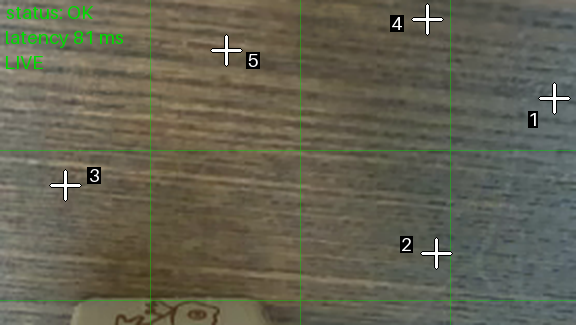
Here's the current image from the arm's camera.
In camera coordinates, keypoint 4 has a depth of 0.10 m.
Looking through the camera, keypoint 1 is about 0.11 m away.
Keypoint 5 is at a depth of 0.10 m.
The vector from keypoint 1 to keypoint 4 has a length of 0.02 m.
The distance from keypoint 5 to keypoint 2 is 0.05 m.
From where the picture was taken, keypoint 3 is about 0.10 m away.
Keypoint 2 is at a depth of 0.11 m.
